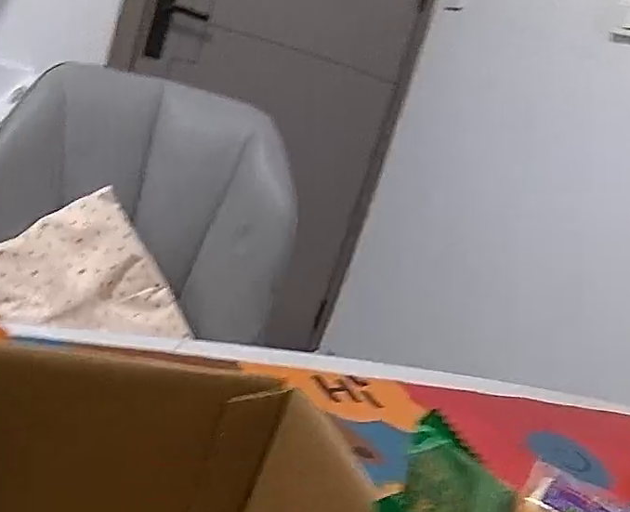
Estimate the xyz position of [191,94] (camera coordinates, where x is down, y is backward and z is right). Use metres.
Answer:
(-0.269, -1.108, -0.192)

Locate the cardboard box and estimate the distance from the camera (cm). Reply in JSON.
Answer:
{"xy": [103, 447], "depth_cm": 25.7}

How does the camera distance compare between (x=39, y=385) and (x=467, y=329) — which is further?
(x=467, y=329)

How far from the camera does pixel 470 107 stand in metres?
1.816

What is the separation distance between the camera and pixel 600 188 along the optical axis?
53.38 inches

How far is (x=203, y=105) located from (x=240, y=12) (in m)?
0.894

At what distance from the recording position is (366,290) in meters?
2.134

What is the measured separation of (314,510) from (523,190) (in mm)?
1437

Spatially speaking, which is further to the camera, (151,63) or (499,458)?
(151,63)

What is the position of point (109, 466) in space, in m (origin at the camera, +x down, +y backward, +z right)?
(0.084, -0.261, -0.082)

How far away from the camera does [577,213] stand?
55.45 inches

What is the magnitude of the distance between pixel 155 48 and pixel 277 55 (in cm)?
34.7

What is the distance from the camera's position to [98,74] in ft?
3.392

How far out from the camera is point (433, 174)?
1927 millimetres

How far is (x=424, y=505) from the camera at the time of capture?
0.177 metres

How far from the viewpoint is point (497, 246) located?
5.328 ft

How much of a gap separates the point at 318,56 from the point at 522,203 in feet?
2.535

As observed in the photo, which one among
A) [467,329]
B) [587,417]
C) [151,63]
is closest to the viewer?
[587,417]
